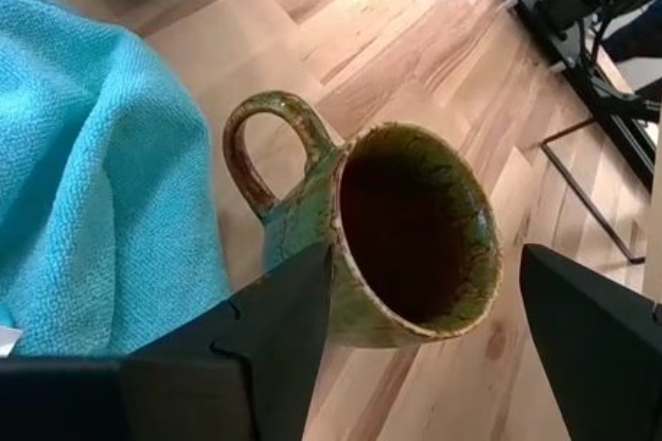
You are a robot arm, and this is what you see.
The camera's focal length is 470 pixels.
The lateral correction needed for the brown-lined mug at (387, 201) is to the left.
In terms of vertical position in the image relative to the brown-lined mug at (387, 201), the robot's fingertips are further down.
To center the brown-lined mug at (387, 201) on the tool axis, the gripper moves 0.01 m left and 0.05 m down.
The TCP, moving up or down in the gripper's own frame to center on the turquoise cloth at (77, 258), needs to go 0.04 m down.
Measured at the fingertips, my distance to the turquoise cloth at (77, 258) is 0.16 m.
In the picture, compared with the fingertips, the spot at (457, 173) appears higher.
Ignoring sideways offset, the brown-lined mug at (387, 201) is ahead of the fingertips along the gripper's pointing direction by 0.16 m.
